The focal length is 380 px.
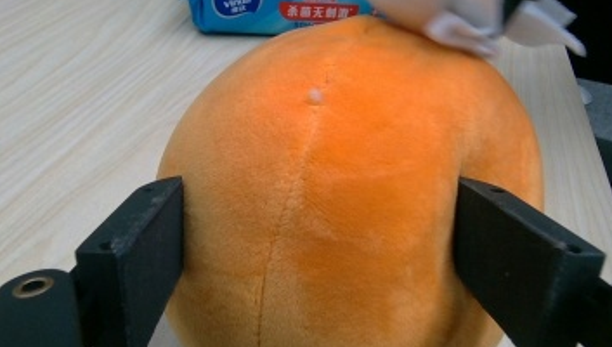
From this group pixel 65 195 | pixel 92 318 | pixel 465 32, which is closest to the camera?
pixel 92 318

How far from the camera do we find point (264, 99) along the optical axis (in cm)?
8.5

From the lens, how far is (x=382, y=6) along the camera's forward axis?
10.1 cm

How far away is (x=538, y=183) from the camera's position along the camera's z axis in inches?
4.08

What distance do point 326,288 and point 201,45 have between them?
0.257 meters

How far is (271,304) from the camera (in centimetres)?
7.5

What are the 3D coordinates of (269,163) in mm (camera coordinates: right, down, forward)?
(-8, -2, 79)

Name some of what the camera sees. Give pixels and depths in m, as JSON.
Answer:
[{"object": "plush ball", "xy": [349, 195], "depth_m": 0.076}]

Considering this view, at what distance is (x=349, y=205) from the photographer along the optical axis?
76 millimetres

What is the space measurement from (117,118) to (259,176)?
0.585ft

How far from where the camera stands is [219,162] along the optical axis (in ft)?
0.275

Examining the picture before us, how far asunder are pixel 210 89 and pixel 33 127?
17.1 cm

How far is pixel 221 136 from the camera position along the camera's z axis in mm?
86

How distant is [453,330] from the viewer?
0.085m

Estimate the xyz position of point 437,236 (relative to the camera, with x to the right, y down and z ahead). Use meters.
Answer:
(0.028, 0.014, 0.082)

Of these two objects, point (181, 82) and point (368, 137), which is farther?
point (181, 82)

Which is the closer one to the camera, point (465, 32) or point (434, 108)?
point (434, 108)

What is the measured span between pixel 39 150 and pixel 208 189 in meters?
0.169
